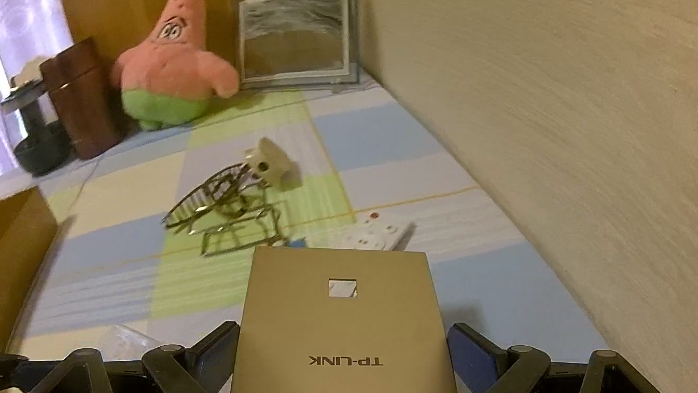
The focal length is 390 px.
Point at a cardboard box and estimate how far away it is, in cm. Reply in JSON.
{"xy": [319, 357], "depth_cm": 12.8}
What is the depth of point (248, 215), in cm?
34.5
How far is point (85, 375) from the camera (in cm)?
7.0
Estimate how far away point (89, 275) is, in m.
0.312
